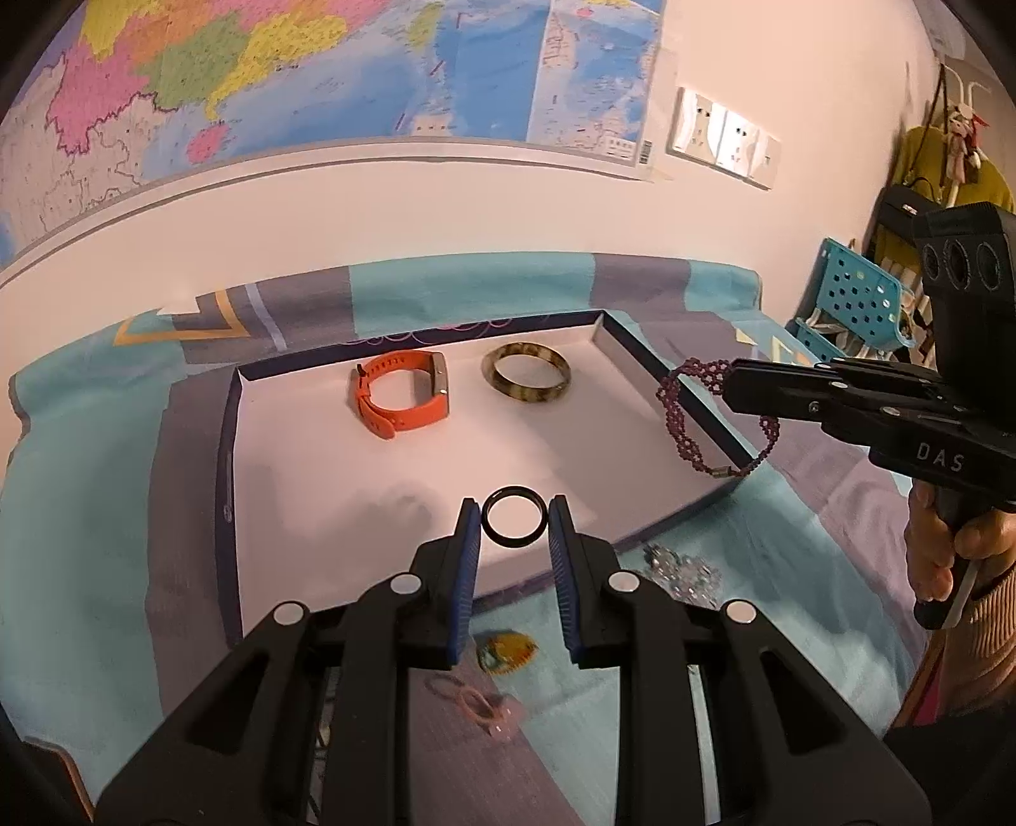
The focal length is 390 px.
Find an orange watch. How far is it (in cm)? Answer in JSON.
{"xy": [382, 422], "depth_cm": 21.8}
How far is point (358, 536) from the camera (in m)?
0.178
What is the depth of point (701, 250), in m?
0.474
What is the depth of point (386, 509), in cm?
19.3
